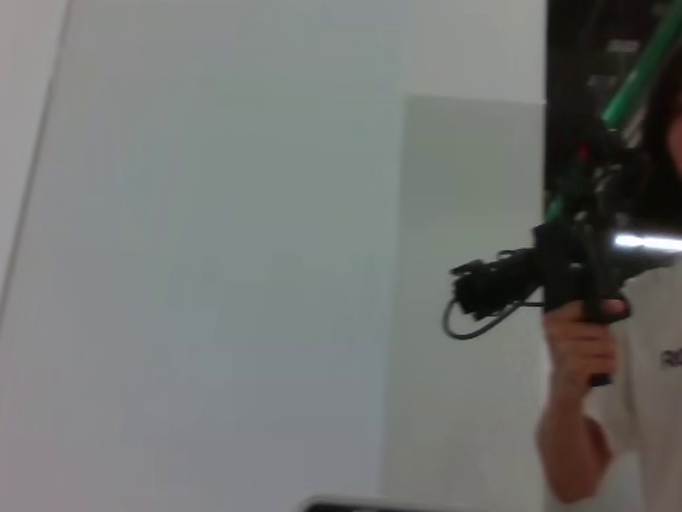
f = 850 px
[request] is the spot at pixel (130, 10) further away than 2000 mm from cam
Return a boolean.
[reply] False
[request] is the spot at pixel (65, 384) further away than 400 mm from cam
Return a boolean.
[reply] True
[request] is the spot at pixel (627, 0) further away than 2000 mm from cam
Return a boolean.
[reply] True
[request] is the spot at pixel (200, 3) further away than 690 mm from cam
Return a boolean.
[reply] True
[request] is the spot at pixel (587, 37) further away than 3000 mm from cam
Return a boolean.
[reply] True
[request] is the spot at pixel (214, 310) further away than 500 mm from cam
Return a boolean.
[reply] True
